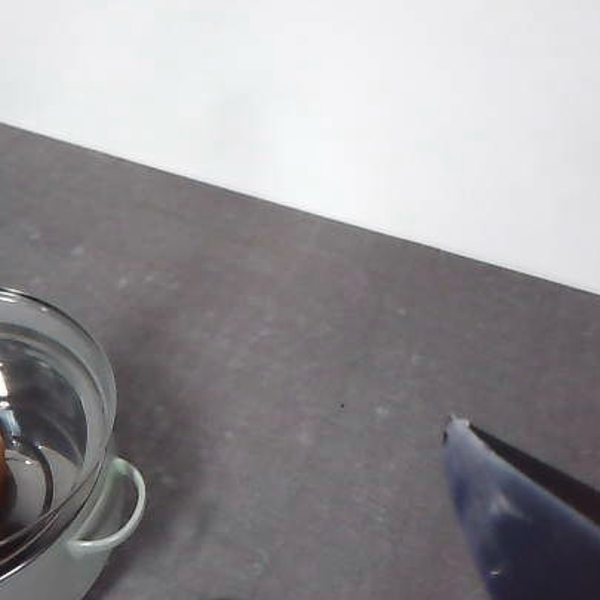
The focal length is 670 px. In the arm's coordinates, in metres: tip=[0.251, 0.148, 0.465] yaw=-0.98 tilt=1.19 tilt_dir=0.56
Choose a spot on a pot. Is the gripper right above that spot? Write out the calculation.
Pot: at (74, 542)
Spot straight below the gripper: below the image
Offset right in the image ≈ -0.067 m
Offset up in the image ≈ 0.140 m
Image right, in the arm's axes = (cos(yaw), sin(yaw)) = (cos(-0.98), sin(-0.98)) = (0.557, -0.830)
Image up, in the arm's axes = (-sin(yaw), cos(yaw)) = (0.830, 0.557)
Move = offset right × image right + offset up × image up = -0.067 × (0.557, -0.830) + 0.140 × (0.830, 0.557) = (0.079, 0.134) m
Goal = tip + move = (0.251, 0.148) + (0.079, 0.134) = (0.330, 0.282) m
Distance to move = √(0.079² + 0.134²) = 0.156 m
Lined up (within 0.02 m)? 0.156 ≥ 0.02, so no
